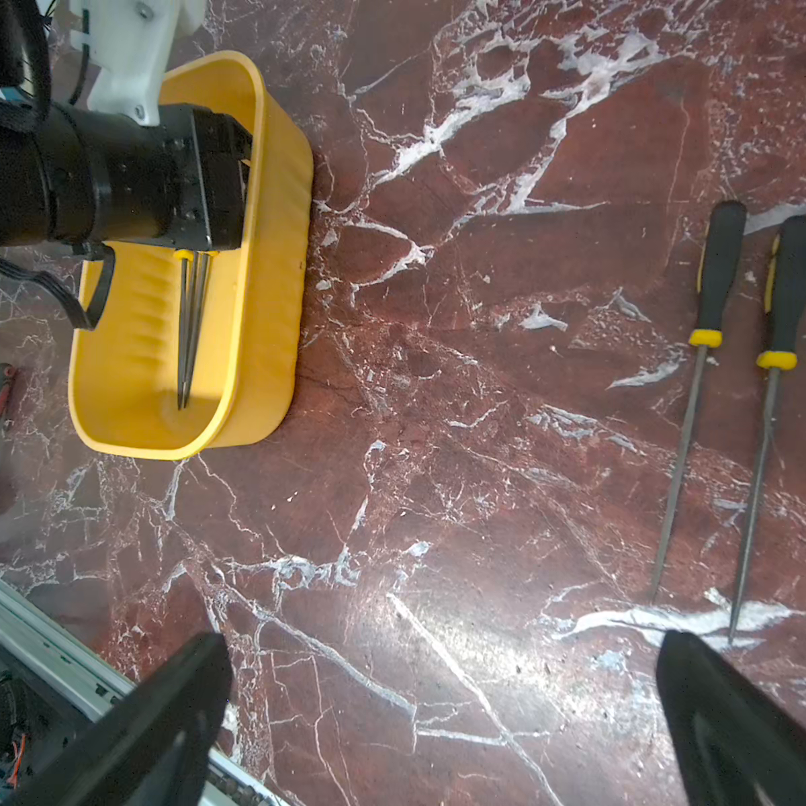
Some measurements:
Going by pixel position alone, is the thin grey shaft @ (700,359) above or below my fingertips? above
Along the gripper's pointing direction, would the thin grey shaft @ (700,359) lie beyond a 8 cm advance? yep
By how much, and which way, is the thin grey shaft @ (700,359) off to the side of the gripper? right by 4.8 in
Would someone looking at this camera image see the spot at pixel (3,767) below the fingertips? yep
